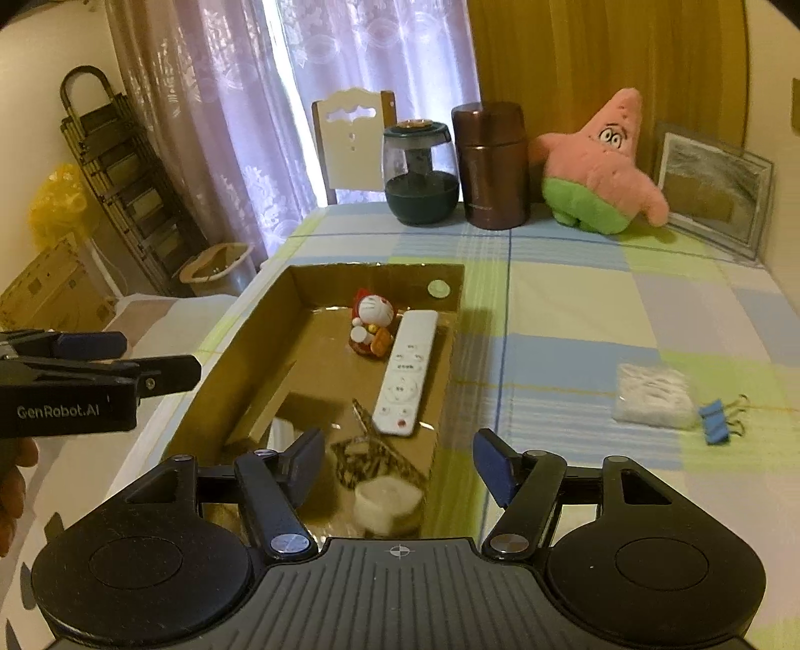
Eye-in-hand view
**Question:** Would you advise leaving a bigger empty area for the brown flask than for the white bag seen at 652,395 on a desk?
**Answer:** yes

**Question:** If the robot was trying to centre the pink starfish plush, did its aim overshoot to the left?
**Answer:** yes

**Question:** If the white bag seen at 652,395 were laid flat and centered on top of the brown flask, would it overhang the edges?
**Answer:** no

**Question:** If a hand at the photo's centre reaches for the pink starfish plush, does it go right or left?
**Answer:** right

